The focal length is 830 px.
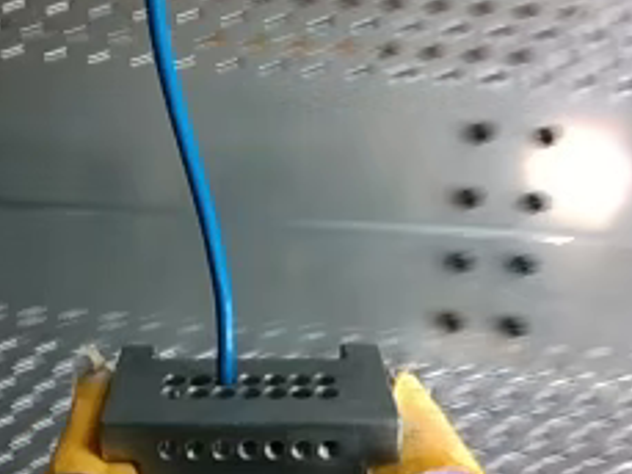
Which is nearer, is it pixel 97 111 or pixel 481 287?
pixel 97 111

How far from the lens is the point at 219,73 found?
388mm

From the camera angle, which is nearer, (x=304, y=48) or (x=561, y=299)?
(x=304, y=48)

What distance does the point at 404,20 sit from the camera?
0.39 metres

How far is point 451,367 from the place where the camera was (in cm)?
41.7

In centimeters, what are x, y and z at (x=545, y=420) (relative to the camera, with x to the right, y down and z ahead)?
(11.4, 9.2, 42.4)

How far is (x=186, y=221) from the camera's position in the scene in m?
0.40

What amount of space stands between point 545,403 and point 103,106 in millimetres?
260

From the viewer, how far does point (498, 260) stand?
0.41 meters

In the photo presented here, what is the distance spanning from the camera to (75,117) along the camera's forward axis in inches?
15.20

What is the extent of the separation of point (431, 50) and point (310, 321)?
5.44 inches

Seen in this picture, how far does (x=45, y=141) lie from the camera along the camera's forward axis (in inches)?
15.22

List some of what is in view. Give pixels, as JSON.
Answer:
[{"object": "blue cable", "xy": [191, 144]}, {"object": "grey connector", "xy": [249, 414]}]

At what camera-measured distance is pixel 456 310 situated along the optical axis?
1.353 ft

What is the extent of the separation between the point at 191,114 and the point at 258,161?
38 mm

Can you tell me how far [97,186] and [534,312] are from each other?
0.721 ft

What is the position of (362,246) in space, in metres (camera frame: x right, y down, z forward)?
(0.022, 0.005, 0.404)
